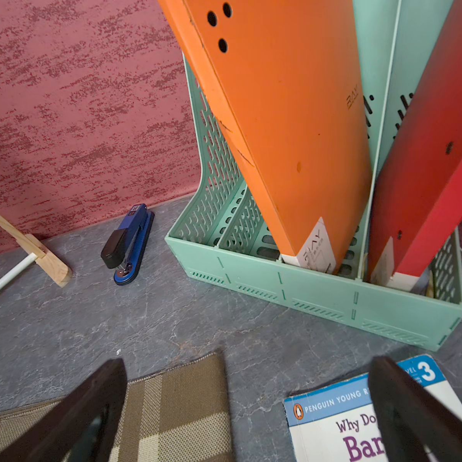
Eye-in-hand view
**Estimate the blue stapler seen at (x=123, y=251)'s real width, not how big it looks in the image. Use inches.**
2.4

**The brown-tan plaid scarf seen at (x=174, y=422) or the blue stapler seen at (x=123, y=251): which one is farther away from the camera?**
blue stapler

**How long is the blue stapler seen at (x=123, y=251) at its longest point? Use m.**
0.136

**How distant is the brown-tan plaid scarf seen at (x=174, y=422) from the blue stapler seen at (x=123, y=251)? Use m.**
0.249

